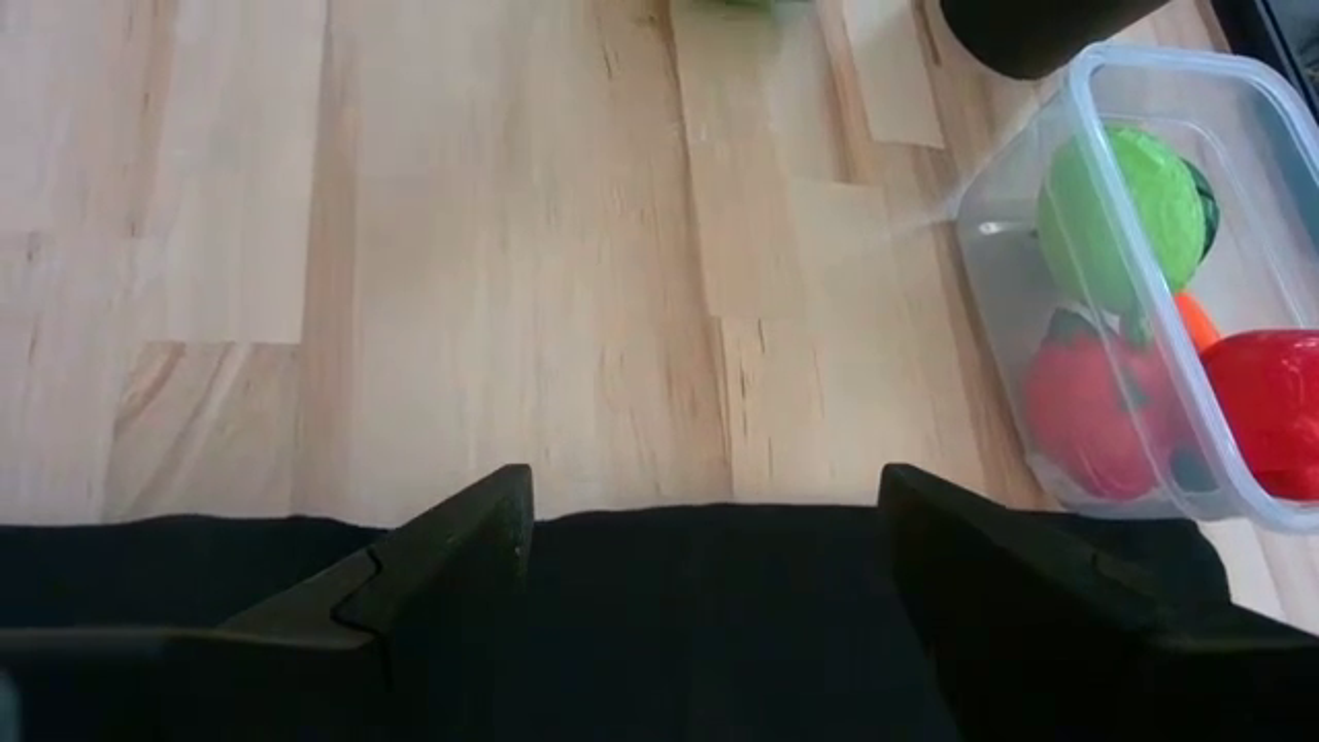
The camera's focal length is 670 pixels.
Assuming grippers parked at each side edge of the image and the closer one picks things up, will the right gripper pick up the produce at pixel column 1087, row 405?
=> yes
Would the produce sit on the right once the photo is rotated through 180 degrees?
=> no
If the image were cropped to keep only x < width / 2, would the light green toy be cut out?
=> yes
